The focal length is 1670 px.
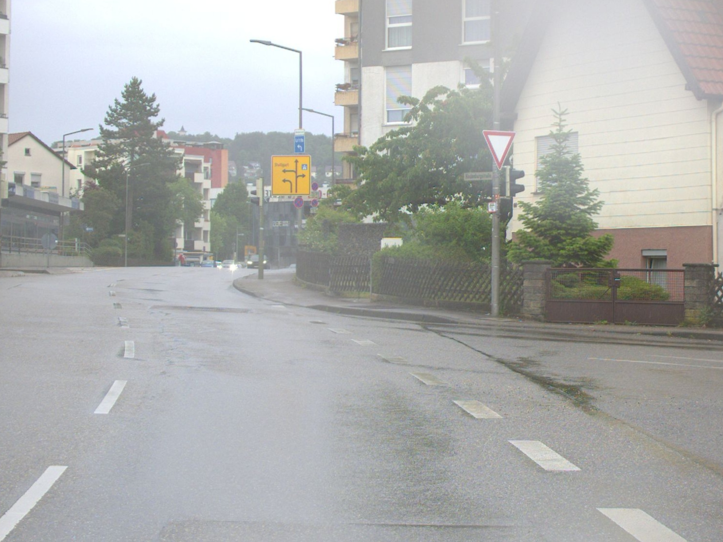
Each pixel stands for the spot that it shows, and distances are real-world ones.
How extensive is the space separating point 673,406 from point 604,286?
16413mm

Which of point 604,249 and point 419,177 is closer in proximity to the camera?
point 604,249

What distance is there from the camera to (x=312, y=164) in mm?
62424

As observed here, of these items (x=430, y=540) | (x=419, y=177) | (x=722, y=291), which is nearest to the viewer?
(x=430, y=540)

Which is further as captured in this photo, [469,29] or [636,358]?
[469,29]

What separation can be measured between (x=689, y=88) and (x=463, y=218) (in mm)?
5993

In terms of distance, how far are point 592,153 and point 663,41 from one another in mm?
3651

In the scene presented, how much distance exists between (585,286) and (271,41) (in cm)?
3300

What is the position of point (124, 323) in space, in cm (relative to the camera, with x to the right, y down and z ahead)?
(-369, 81, 2619)

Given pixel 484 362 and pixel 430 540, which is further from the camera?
pixel 484 362

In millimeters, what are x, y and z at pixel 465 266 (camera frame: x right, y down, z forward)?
(2052, -100, 32993)

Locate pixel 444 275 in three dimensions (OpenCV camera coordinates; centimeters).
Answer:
(167, 10, 3372)

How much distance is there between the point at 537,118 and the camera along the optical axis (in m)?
38.6

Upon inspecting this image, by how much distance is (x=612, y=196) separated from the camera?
3589 centimetres

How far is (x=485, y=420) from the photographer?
1381cm

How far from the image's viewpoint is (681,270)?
1152 inches

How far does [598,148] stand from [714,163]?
400 centimetres

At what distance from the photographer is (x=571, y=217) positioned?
32029mm

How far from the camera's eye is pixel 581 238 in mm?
31972

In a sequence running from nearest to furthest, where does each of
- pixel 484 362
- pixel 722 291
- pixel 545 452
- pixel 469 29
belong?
pixel 545 452 → pixel 484 362 → pixel 722 291 → pixel 469 29

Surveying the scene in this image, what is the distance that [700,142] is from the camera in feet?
109

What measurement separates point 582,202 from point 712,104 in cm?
337

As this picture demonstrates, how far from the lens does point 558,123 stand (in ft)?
124
